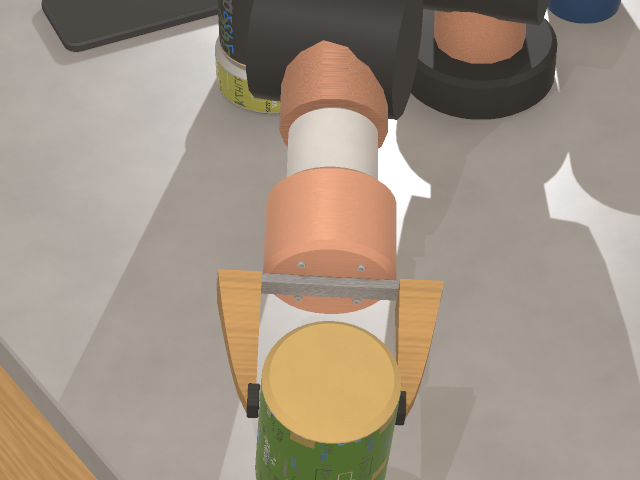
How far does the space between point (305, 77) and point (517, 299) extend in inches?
8.42

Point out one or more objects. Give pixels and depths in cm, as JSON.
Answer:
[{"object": "can", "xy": [327, 405], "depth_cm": 108.8}]

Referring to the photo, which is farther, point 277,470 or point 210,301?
point 210,301

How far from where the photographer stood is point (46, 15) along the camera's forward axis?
1568mm

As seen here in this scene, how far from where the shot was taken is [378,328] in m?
1.32

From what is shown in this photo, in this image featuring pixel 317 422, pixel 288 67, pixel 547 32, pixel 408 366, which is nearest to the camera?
pixel 317 422

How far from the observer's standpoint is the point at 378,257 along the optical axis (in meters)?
1.18

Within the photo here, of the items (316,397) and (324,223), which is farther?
(324,223)

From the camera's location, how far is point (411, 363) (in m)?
1.16

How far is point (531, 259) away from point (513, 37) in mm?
181

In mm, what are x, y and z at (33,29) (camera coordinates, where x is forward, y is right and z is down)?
(1561, -214, -157)

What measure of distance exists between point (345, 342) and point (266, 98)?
0.800 feet

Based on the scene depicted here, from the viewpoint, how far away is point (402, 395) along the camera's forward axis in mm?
1149

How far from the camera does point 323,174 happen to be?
1.19 metres

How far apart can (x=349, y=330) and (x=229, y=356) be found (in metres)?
0.08

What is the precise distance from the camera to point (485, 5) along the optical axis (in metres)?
1.42

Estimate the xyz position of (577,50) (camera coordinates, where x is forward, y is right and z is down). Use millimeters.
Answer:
(1535, 189, -139)

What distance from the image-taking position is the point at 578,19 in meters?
1.56
